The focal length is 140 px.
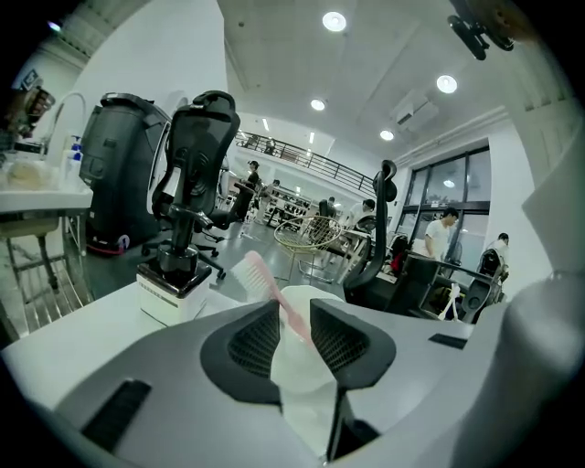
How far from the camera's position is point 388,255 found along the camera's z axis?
12.674ft

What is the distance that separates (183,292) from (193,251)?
0.04 meters

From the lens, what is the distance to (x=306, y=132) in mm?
4978

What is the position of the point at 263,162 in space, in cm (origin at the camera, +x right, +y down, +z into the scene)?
(-119.7, -286.8, 513.8)

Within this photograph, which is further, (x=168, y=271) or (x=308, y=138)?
(x=308, y=138)

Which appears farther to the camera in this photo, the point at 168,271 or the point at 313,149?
the point at 313,149

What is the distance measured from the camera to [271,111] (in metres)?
4.38

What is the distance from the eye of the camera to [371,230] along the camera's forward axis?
6.465 feet

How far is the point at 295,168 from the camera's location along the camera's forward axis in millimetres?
5160

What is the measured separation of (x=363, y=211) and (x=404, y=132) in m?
4.33

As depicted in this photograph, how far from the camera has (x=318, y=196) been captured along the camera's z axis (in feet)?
17.72

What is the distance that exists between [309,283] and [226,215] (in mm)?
1107

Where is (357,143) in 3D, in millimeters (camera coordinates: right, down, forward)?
(2714, -3814, 4906)

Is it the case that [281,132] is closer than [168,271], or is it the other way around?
[168,271]

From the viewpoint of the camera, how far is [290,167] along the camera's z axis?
515.7cm

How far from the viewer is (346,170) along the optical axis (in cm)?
526.9

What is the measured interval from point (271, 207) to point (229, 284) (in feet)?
12.36

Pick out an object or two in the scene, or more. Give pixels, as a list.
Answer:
- pink toothbrush (271, 287)
- cup (309, 293)
